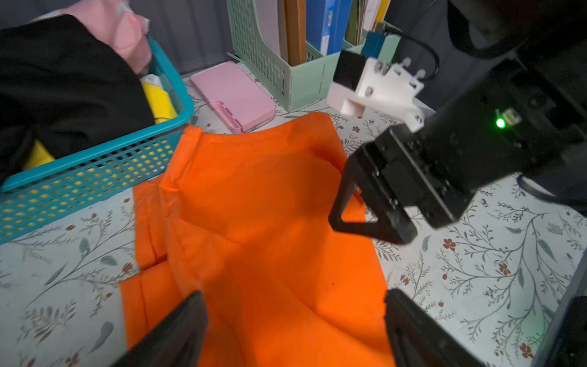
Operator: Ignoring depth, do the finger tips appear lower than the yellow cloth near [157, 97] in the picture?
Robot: yes
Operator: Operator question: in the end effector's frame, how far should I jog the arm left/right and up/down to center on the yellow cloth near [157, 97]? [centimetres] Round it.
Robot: 18 to the left, 6 up
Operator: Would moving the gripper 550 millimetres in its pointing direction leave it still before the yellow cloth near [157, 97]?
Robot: no
